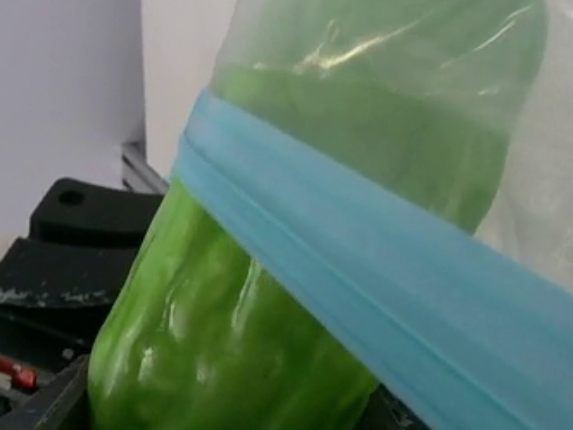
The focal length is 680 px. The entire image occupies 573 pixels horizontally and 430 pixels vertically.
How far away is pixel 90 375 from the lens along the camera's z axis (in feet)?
0.38

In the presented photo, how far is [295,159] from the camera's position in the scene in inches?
3.63

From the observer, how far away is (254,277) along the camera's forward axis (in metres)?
0.10

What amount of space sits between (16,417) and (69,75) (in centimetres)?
66.4

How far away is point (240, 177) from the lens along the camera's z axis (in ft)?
0.32

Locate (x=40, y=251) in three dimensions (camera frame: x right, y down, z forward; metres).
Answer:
(-0.067, 0.010, 0.181)

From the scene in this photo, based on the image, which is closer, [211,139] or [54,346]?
[211,139]

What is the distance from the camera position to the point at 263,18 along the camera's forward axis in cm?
10.4

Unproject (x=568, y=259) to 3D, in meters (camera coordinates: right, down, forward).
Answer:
(0.090, 0.015, 0.222)

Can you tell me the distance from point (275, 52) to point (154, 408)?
0.193ft

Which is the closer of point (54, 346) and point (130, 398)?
point (130, 398)

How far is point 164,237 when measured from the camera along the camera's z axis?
111mm

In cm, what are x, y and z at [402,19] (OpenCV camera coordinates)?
(1.6, -2.7, 9.8)

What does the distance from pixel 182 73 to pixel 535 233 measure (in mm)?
411

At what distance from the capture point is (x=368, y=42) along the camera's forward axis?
0.319ft

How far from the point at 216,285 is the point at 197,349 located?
11mm

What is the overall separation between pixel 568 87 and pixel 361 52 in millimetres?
157

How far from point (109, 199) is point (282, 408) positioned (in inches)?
4.41

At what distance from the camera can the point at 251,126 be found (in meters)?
0.10

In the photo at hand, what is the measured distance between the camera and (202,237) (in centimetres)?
10.5
